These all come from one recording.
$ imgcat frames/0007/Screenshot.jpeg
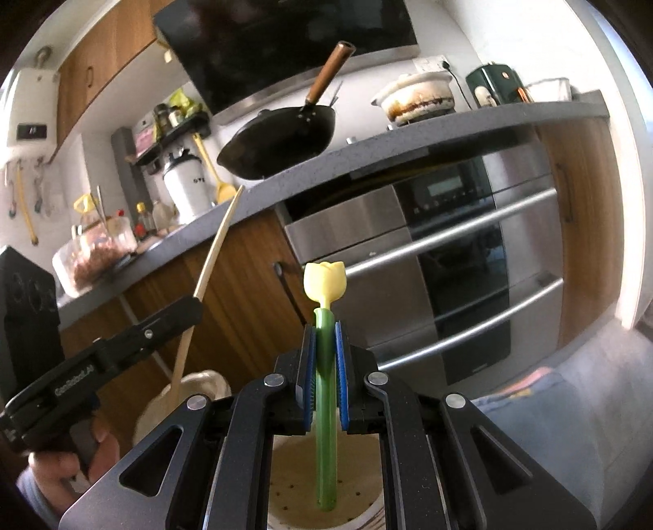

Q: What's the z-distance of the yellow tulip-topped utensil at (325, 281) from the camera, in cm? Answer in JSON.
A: {"answer_cm": 13.9}
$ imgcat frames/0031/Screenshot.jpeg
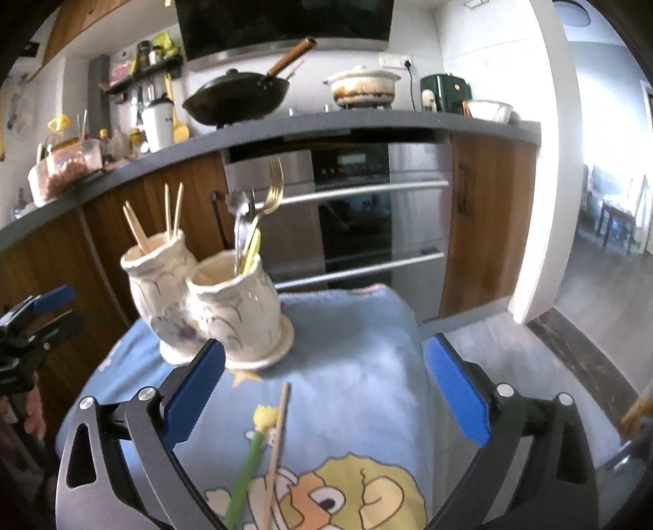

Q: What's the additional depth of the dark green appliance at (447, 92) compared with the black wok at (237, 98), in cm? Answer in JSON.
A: {"answer_cm": 22.9}
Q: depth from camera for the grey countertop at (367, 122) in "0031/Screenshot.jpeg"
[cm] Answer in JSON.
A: {"answer_cm": 49.3}
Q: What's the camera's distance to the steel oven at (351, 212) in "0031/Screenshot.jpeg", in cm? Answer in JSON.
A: {"answer_cm": 61.5}
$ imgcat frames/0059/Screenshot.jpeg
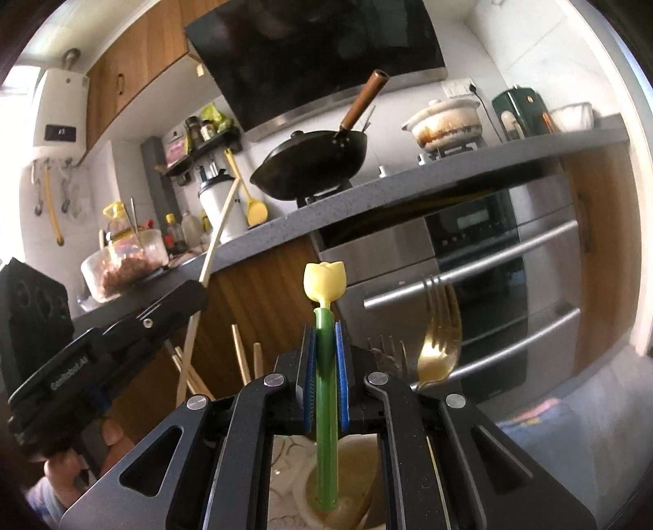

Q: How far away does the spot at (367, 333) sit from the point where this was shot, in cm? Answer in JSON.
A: {"answer_cm": 47.7}
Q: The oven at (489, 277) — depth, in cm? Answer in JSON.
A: {"answer_cm": 41.4}
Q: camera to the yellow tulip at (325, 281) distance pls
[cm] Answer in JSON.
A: {"answer_cm": 14.2}
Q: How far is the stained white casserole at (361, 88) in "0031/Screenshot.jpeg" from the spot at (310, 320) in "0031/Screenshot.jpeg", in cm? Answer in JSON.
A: {"answer_cm": 73.4}
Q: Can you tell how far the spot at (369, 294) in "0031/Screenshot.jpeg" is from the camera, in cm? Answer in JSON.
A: {"answer_cm": 36.0}
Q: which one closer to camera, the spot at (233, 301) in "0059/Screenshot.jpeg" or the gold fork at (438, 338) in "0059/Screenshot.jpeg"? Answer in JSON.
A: {"answer": "gold fork at (438, 338) in \"0059/Screenshot.jpeg\""}
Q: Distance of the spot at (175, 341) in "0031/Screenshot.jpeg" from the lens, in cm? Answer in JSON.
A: {"answer_cm": 23.9}
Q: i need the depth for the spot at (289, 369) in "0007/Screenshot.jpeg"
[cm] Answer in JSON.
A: {"answer_cm": 8.8}
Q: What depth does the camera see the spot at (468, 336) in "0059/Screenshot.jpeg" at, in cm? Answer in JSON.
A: {"answer_cm": 45.0}
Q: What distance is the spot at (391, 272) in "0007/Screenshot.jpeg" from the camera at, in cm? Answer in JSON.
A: {"answer_cm": 44.3}
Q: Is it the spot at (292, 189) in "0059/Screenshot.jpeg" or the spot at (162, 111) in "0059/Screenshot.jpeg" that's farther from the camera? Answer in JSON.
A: {"answer": "spot at (162, 111) in \"0059/Screenshot.jpeg\""}
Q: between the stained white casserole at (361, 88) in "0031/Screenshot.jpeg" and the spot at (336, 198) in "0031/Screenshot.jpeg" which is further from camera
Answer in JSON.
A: {"answer": "stained white casserole at (361, 88) in \"0031/Screenshot.jpeg\""}
